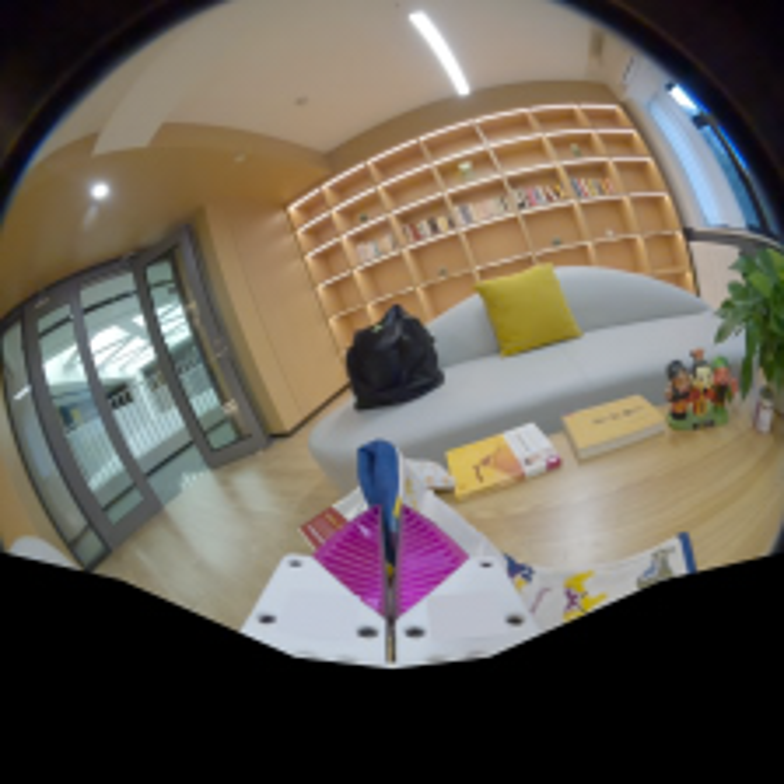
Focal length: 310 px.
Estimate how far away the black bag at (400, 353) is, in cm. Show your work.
True size ≈ 34.2 cm
Endpoints: (348, 369), (432, 344)
Size in the image = sqrt((432 - 348)^2 + (369 - 344)^2) = 88 px
Distance = focal length * true size / size in the image = 310 * 34.2 / 88 = 120.5 cm
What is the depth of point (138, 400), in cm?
240.4
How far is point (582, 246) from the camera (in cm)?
217.7
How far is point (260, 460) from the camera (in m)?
2.242
